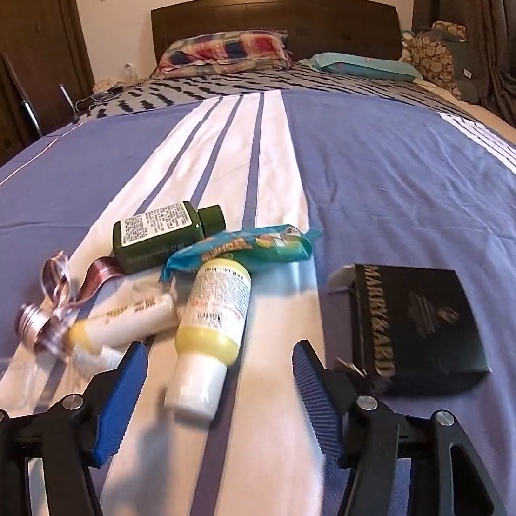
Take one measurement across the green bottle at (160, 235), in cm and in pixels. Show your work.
True size: about 8.2 cm
Endpoints: (112, 250), (222, 217)
Size in the image = sqrt((222 - 112)^2 + (250 - 217)^2) = 115 px
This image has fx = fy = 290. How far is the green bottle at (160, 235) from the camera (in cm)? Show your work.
Depth = focal length * true size / size in the image = 290 * 8.2 / 115 = 20.7 cm
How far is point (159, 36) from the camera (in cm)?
126.7
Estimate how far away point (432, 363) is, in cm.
9.6
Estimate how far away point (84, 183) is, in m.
0.350
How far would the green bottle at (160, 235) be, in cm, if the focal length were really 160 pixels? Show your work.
Depth = focal length * true size / size in the image = 160 * 8.2 / 115 = 11.4 cm
